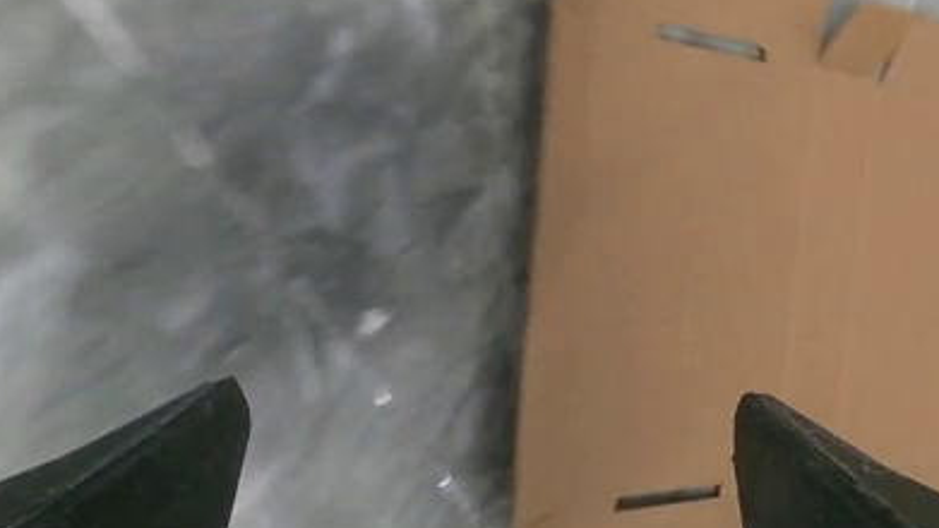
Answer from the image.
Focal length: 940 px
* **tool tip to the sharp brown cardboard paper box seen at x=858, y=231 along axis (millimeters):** 118
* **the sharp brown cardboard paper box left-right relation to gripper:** right
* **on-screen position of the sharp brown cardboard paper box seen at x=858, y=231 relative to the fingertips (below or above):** above
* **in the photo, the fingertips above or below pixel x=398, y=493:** above
